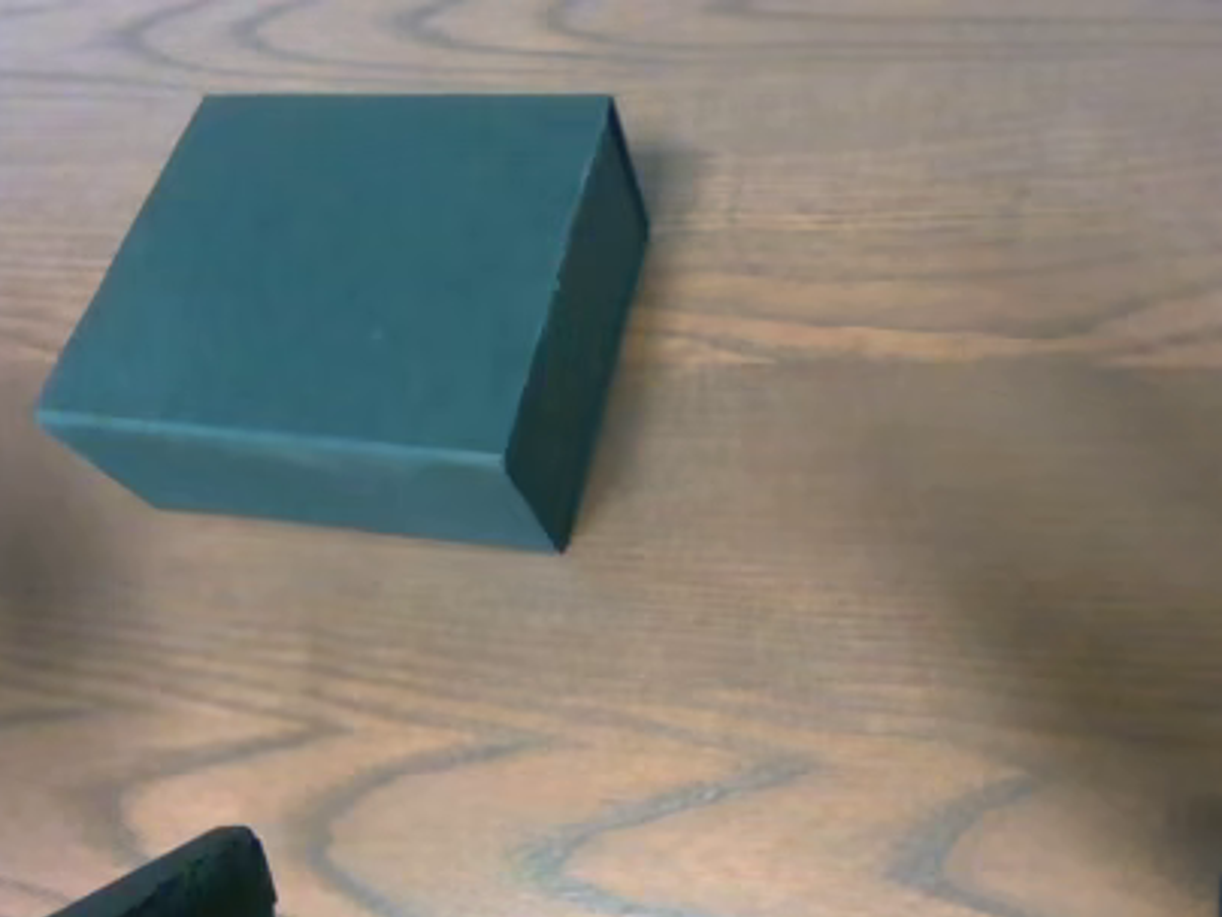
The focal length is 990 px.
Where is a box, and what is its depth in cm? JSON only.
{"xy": [334, 367], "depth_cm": 37.1}
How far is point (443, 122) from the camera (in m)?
0.419
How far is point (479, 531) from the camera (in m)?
0.404
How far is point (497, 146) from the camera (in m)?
0.408
